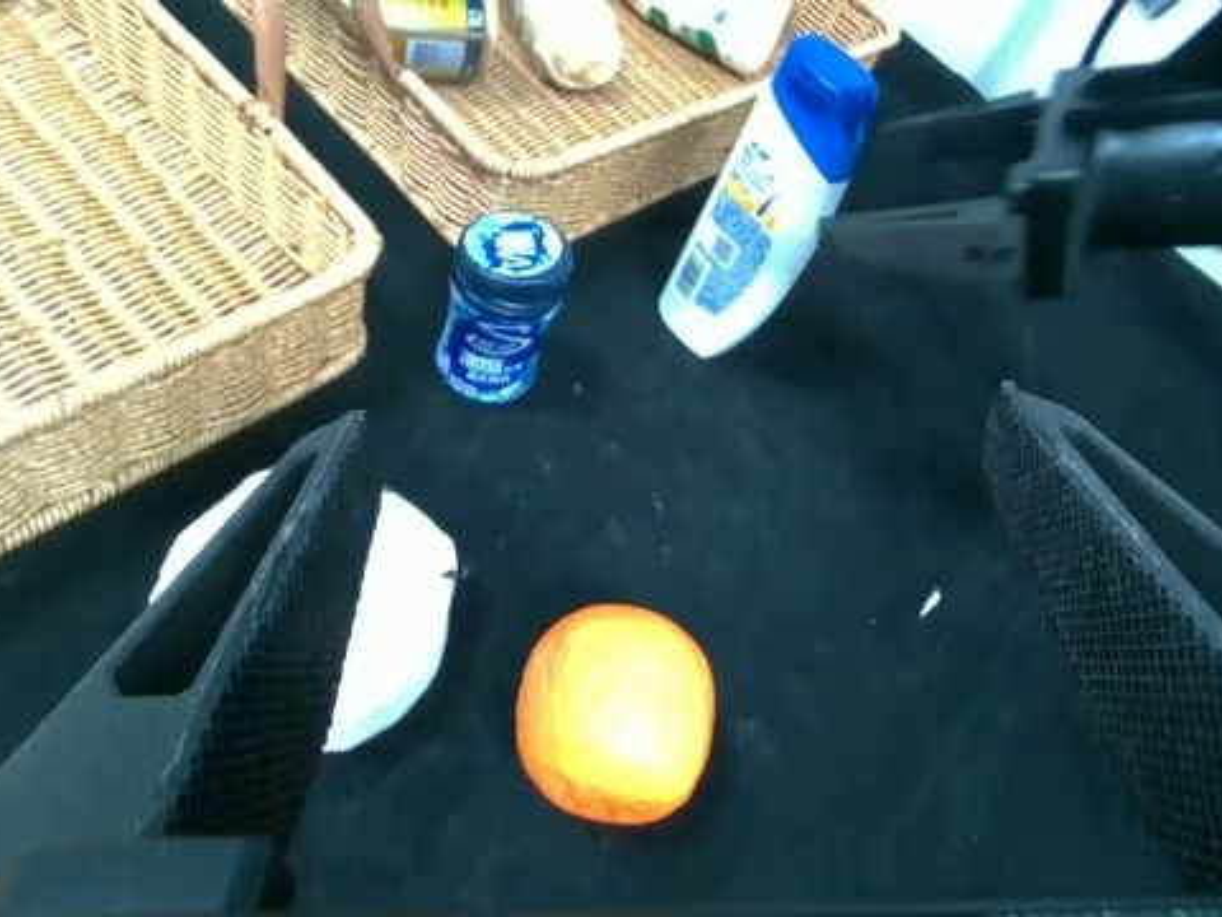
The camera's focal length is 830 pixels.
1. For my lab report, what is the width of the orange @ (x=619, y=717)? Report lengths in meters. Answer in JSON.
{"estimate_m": 0.069}
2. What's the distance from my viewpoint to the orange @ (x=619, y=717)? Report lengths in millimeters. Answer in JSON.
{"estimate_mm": 270}
